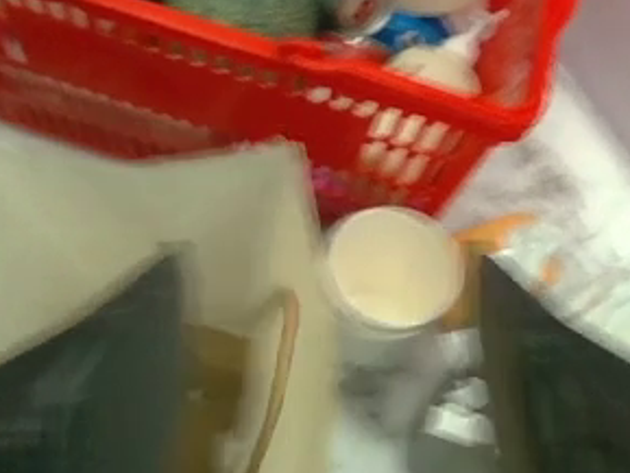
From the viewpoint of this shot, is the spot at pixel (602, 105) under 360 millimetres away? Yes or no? no
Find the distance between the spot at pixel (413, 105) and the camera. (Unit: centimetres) 50.1 centimetres
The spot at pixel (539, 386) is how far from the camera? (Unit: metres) 0.095 metres
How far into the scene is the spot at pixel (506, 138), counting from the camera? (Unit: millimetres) 508 millimetres
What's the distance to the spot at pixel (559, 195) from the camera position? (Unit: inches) 30.2 inches
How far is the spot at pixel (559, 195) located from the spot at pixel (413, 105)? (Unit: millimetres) 314 millimetres
